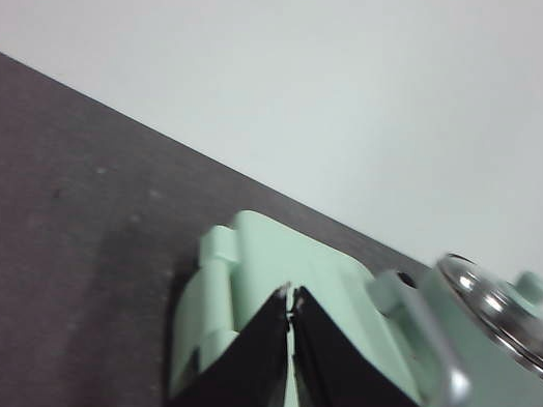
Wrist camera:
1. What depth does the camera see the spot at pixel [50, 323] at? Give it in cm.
The spot at pixel [50, 323] sits about 32.8 centimeters away.
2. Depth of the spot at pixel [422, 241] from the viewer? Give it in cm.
90.9 centimeters, roughly.
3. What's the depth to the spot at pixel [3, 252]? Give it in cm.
Its depth is about 35.6 centimeters.
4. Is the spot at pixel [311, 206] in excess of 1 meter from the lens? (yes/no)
no
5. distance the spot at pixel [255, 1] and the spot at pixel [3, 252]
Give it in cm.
Looks like 46.3 centimeters.
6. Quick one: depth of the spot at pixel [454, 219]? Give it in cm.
89.5 centimeters, roughly.
